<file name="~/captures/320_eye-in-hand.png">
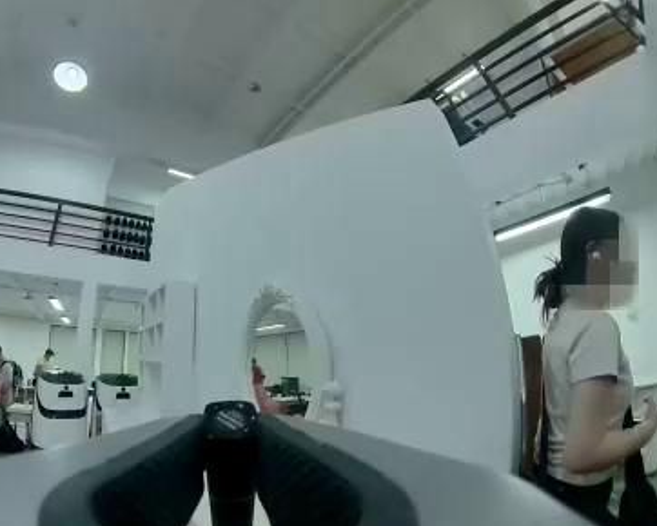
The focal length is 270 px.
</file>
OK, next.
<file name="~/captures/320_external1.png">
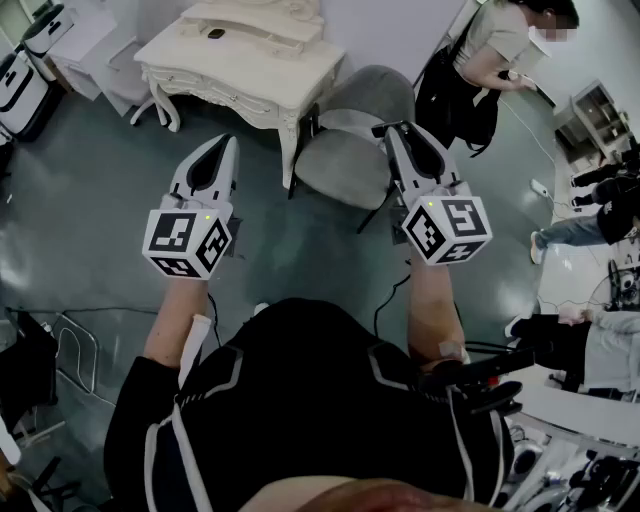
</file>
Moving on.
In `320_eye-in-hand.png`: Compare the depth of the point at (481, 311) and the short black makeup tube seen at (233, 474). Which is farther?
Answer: The point at (481, 311), by depth.
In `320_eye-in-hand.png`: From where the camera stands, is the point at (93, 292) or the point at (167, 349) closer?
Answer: The closer one is the point at (167, 349).
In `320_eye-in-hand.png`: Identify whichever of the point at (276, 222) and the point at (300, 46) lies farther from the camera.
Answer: The point at (300, 46) is further.
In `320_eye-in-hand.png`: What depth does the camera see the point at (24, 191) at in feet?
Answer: 8.4 feet, roughly.
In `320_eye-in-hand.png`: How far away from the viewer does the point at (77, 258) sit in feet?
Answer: Around 9.4 feet.
